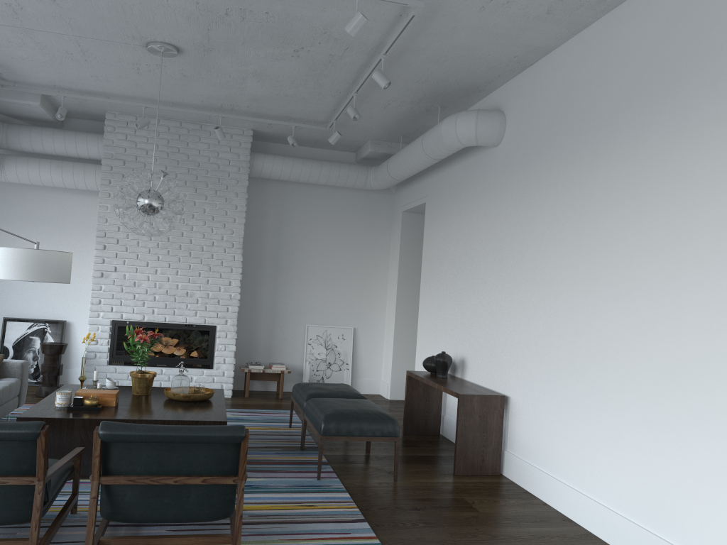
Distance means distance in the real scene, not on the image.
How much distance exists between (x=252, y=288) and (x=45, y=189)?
8.96 feet

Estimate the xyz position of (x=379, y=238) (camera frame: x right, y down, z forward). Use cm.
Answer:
(22, -47, 853)

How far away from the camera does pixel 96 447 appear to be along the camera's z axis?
8.82 ft

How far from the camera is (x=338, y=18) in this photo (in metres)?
4.36

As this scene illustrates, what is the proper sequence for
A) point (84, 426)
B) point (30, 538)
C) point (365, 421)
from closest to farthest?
1. point (30, 538)
2. point (84, 426)
3. point (365, 421)

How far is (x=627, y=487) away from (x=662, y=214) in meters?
1.51

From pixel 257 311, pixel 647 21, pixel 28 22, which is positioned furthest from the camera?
pixel 257 311

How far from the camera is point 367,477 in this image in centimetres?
457

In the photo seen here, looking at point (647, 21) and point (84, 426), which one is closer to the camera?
point (647, 21)

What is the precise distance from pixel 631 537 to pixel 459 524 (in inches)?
37.2

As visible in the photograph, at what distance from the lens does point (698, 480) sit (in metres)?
3.00

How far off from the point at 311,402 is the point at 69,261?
6.86ft

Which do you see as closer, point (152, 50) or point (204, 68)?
point (152, 50)

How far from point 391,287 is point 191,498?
18.7 feet

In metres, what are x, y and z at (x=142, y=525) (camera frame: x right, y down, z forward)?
(-1.18, 1.35, 3.37)

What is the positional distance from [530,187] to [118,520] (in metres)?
3.59

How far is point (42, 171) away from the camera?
7126 millimetres

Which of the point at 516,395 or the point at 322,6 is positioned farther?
the point at 516,395

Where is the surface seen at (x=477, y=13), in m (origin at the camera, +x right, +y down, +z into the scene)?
(0.75, -1.71, 4.15)

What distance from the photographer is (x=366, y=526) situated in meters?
3.58

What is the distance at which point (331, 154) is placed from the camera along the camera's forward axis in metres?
8.40

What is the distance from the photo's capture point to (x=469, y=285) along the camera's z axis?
5.85 m

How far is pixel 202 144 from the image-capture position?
743 centimetres
